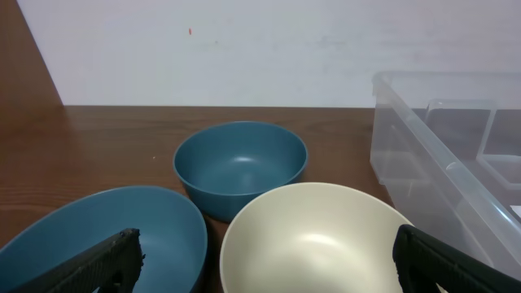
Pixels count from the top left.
Whether the cream bowl @ (313, 239) is to the gripper's right. (yes/no)
yes
How far ahead, along the approach direction, is the cream bowl @ (313, 239) from the gripper fingers, in metres? Leave out the unit.
0.140
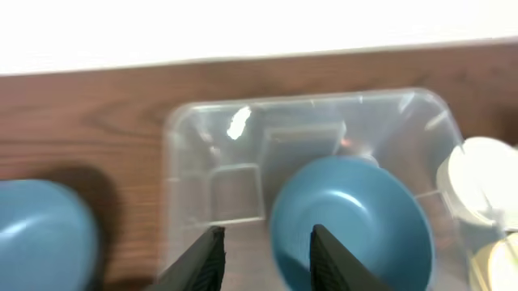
Whether the container @ (206, 149) is to the gripper's right. (yes/no)
no
How far ahead, along the approach direction, is the container @ (206, 149) from the gripper fingers, in metres? Leave out the unit.
0.200
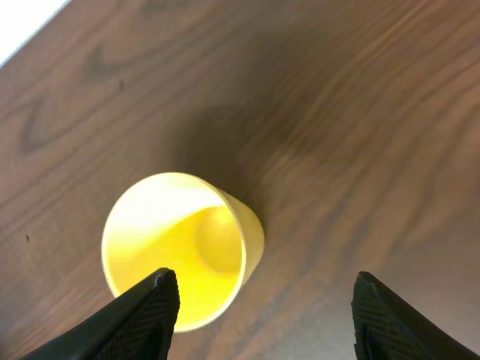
Whether the yellow cup @ (179, 245) is to the gripper's right. (yes/no)
no
How far ahead, along the approach direction, is the yellow cup @ (179, 245) from the gripper fingers, in metres? Leave out the unit.
0.108
